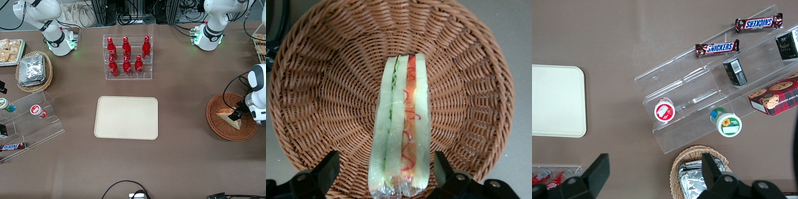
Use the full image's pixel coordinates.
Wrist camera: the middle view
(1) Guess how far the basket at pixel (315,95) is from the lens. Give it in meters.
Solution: 0.233
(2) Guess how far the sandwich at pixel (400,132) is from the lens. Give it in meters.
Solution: 0.147
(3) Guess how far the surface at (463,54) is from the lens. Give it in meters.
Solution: 0.198
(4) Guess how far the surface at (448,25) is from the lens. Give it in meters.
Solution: 0.179
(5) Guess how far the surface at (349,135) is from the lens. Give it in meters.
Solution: 0.246
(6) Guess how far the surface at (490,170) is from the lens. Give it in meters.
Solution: 0.203
